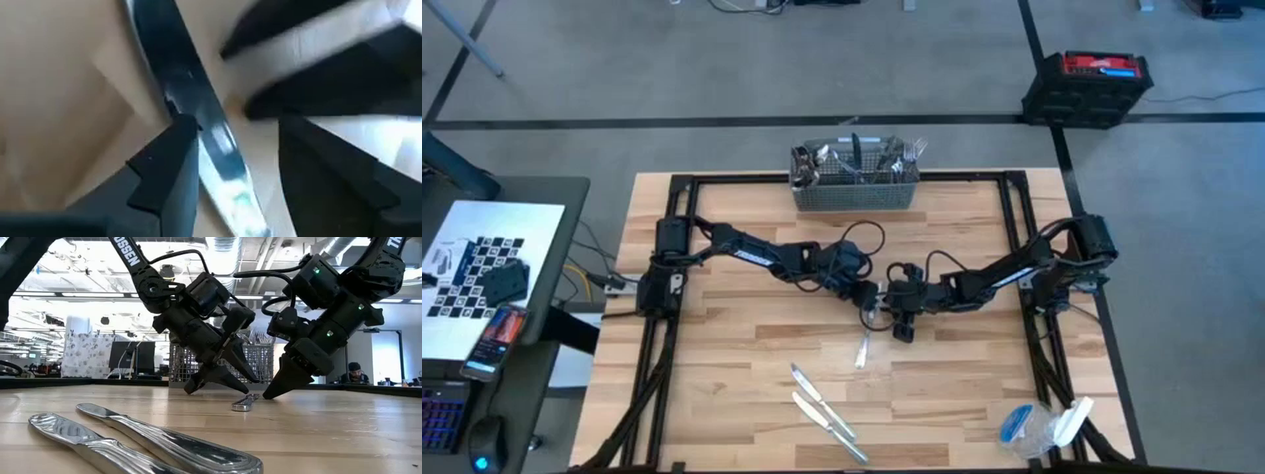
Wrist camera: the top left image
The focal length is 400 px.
What planar move lines the claw up with the knife near x=177, y=74, no forward motion? [m]
left: 0.019, up: 0.009
How far does the arm still need to advance before the fingertips are even with the knife near x=177, y=74? [m]
0.022
